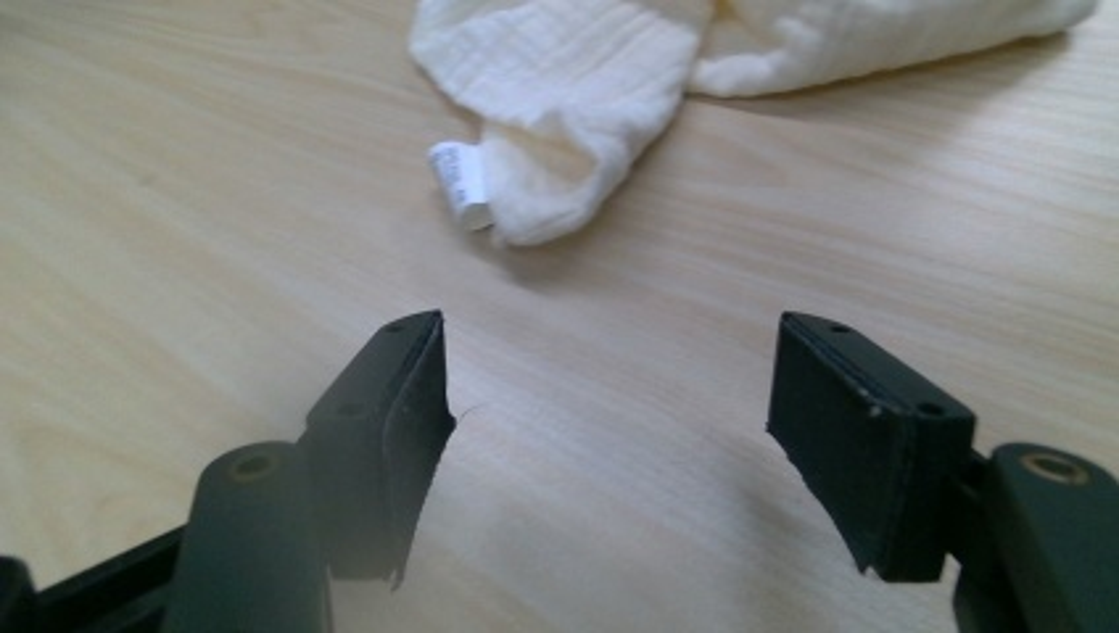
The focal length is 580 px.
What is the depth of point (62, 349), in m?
0.17
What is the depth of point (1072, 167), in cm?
15.3
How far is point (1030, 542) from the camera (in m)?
0.05
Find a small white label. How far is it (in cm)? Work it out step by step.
Position in the image: (457, 183)
Endpoints: (450, 142), (478, 227)
Span in pixels = sqrt((478 - 450)^2 + (227 - 142)^2) = 89 px
Actual span: about 2.7 cm
Depth = focal length * actual span / span in pixels = 580 * 2.7 / 89 = 17.6 cm
